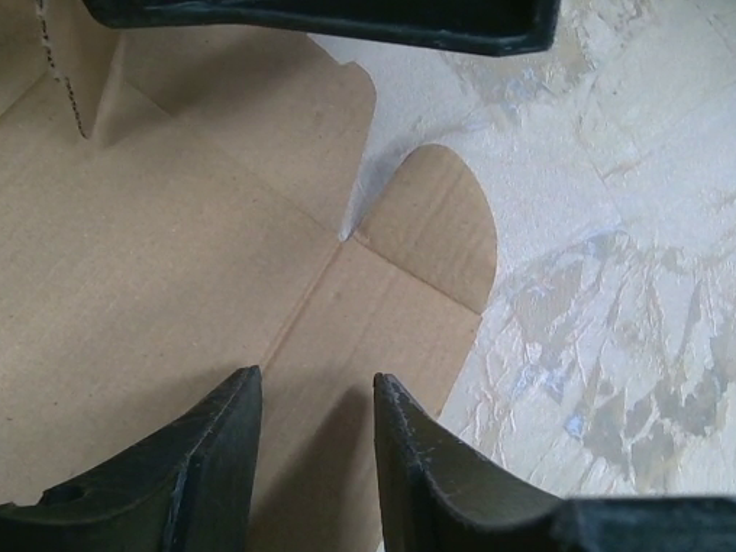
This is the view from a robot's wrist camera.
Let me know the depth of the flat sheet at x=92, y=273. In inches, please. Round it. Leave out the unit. 5
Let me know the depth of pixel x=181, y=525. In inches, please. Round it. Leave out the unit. 3
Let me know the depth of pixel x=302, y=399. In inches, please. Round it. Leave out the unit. 6
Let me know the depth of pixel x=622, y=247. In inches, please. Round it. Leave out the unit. 9
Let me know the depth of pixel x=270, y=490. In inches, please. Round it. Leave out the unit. 6
